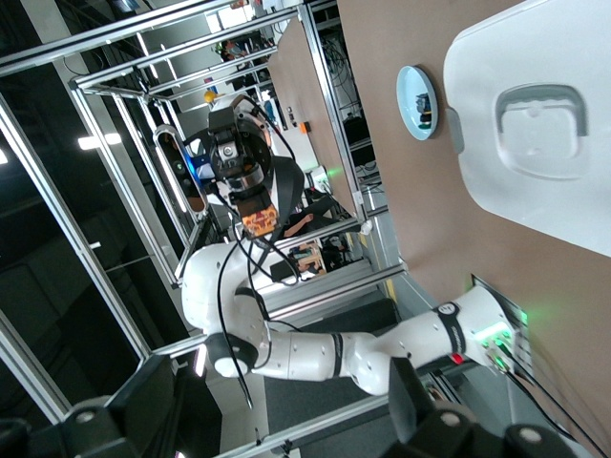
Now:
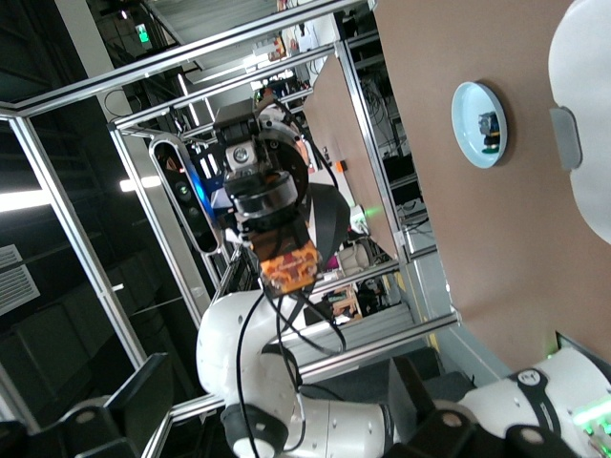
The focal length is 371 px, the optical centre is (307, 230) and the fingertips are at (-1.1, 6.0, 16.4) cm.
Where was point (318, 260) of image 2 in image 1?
[277, 216]
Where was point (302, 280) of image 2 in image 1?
[267, 228]
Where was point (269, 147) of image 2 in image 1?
[243, 137]
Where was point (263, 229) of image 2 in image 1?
[243, 198]
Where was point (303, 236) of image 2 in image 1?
[267, 201]
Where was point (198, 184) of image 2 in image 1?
[189, 161]
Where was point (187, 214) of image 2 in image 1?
[182, 183]
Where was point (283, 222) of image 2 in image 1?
[255, 193]
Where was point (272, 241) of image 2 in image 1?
[249, 205]
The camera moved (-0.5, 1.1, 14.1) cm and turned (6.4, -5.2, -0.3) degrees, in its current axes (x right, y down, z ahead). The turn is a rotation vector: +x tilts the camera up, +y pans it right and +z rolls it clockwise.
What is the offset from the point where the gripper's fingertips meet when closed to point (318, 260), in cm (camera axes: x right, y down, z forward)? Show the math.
Same point in image 1: (277, 216)
Lens distortion: small
With the camera's turn undone = (277, 216) rotated by (-6.4, 5.2, 0.3) degrees = (311, 257)
Shift in x = 311 - 318 = -7 px, too small to triangulate
Depth ≈ 20.0 cm
Right of the camera = (x - centre x) * depth / focal length = (318 - 307) * 20.0 / 371 = 0.6 cm
Down from the camera = (y - centre y) * depth / focal length = (260 - 230) * 20.0 / 371 = 1.6 cm
From the fingertips = (right, down, depth) - fingertips = (0.6, 1.6, 20.0) - (-1.1, 6.0, 16.4) = (1.7, -4.4, 3.6) cm
Between the fingers? no
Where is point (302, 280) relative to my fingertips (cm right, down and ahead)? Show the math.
Same point in image 1: (267, 228)
Lens distortion: small, but the parallax is too slight for a reliable depth
Depth ≈ 19.9 cm
Right of the camera = (x - centre x) * depth / focal length = (302 - 307) * 19.9 / 371 = -0.3 cm
Down from the camera = (y - centre y) * depth / focal length = (280 - 230) * 19.9 / 371 = 2.7 cm
From the fingertips = (right, down, depth) - fingertips = (-0.3, 2.7, 19.9) - (-1.1, 6.0, 16.4) = (0.8, -3.3, 3.5) cm
Between the fingers? no
